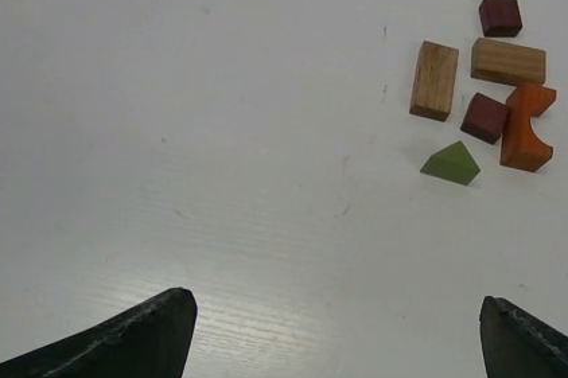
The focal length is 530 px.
**Question:** Is the gripper opening of 50 mm too narrow to fit around the light brown rectangle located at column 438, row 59?
a. No b. Yes
**Answer:** a.

**Question:** The light brown rectangle remains still. In the picture, must the olive-green triangle travel down or up to get to it?
a. up b. down
**Answer:** a.

**Question:** Quick one: the reddish-brown cube located at column 485, row 119 narrower than 60 mm?
a. No b. Yes
**Answer:** b.

**Question:** To drag the light brown rectangle across to the reddish-brown cube located at column 485, row 119, does it go up or down in the image?
a. up b. down
**Answer:** b.

